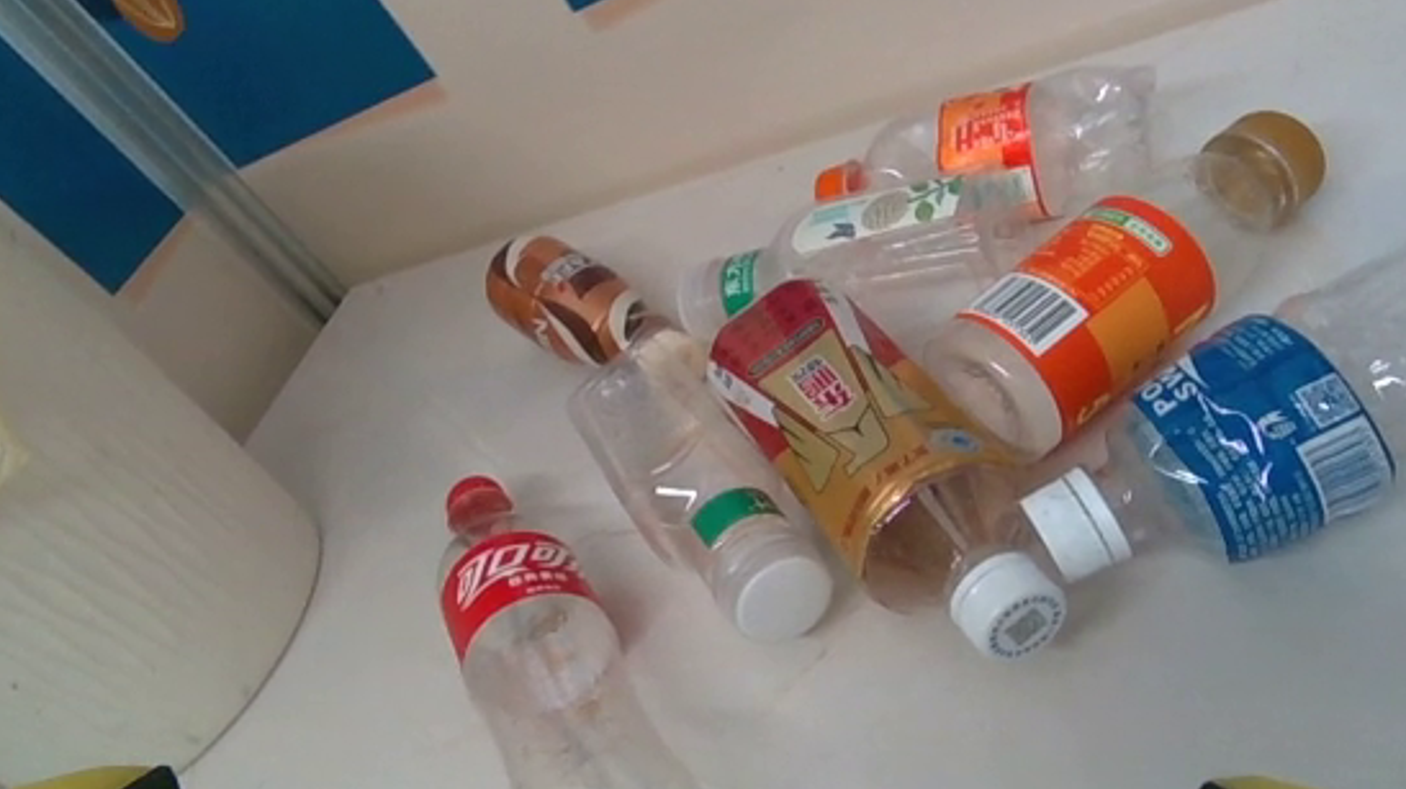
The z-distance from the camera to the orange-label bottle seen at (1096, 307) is 335 millimeters.
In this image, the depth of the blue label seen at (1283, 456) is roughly 270 millimeters.
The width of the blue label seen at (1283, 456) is 49 millimeters.
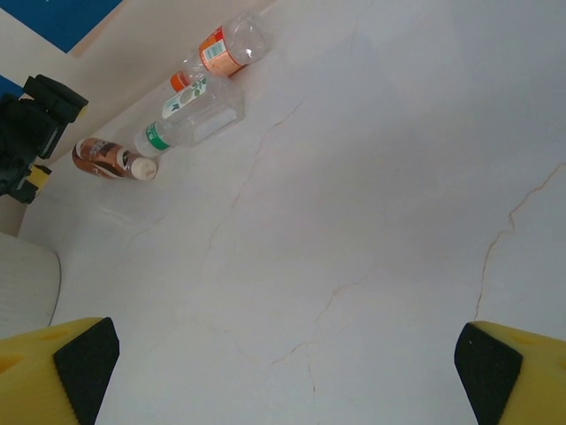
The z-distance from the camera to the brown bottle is 518 millimeters.
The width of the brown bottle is 53 millimeters.
